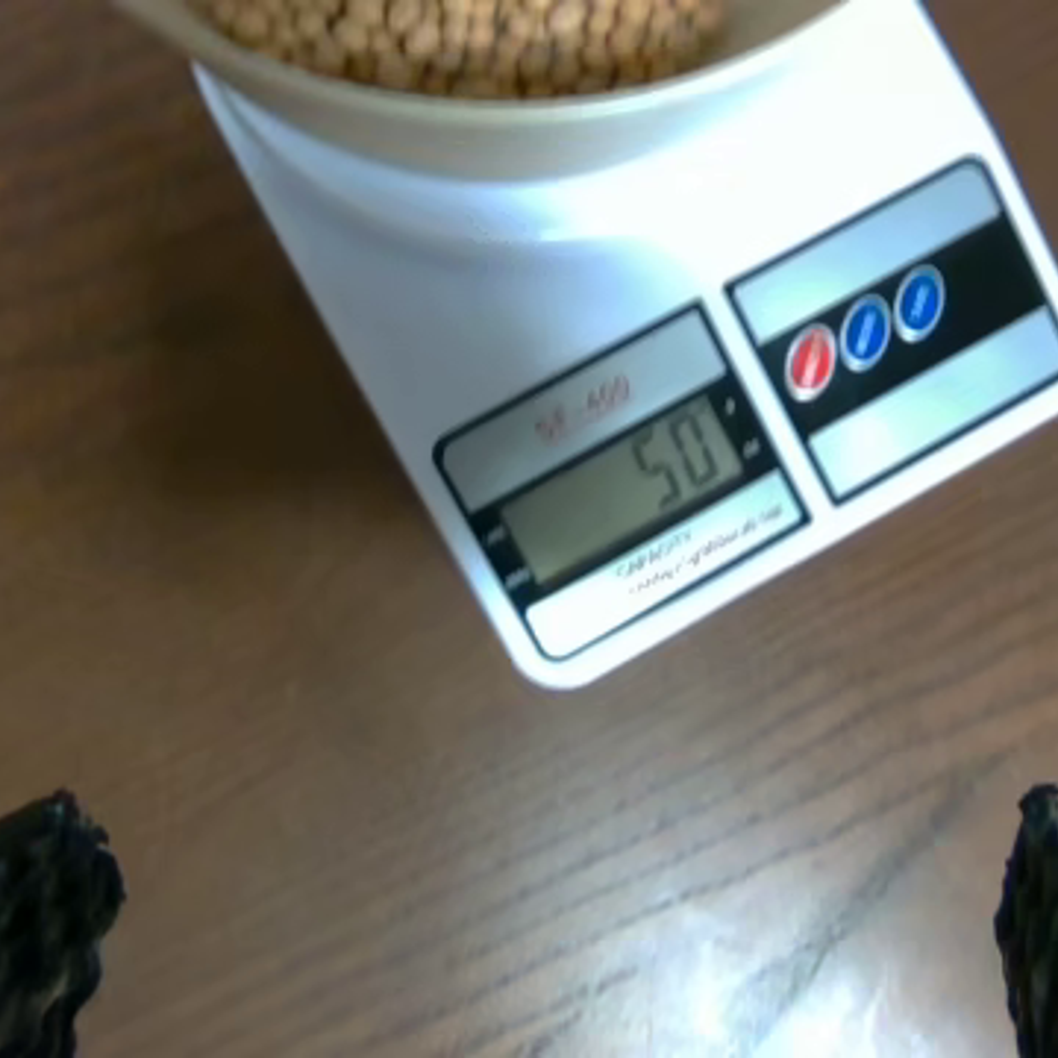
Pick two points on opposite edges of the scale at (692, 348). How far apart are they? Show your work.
True size ≈ 15.4 cm
Edge pixels: (366, 392), (957, 65)
Size in the image = √((957 - 366)² + (392 - 65)²) = 675 px
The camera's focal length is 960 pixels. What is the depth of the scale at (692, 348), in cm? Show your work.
Distance = focal length · true size / size in the image = 960 · 15.4 / 675 = 21.9 cm
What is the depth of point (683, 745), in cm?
22.1
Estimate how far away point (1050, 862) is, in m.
0.091
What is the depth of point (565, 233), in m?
0.211
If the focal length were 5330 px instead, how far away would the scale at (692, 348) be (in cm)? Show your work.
Distance = focal length · true size / size in the image = 5330 · 15.4 / 675 = 121.6 cm
